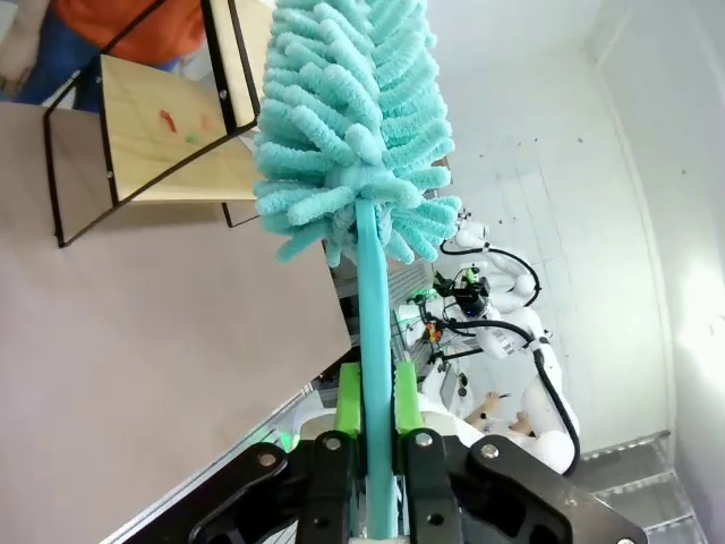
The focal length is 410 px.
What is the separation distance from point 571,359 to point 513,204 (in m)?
1.553

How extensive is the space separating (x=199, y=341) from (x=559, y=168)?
11.149 ft

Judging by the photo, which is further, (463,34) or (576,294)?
(576,294)

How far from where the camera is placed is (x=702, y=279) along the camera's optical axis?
6.978ft

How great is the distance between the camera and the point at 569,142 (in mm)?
3118

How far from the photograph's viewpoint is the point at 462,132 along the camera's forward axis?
135.76 inches

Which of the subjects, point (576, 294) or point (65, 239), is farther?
point (576, 294)

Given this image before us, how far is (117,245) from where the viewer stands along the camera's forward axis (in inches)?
20.97

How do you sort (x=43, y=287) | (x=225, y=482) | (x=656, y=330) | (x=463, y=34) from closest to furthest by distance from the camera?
1. (x=225, y=482)
2. (x=43, y=287)
3. (x=463, y=34)
4. (x=656, y=330)

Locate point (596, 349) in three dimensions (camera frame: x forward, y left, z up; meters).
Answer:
(3.407, -2.110, -0.562)

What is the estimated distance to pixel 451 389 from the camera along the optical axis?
8.291ft

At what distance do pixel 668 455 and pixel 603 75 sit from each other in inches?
140.28

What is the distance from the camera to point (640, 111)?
7.667 ft

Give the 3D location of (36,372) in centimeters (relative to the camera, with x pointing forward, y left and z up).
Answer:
(37.0, 40.3, -10.0)

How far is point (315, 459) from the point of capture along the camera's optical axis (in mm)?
91

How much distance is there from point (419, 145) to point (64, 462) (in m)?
0.522

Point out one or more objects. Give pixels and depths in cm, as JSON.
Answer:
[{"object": "shelf", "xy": [171, 126], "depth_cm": 47.2}]

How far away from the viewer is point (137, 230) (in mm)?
574
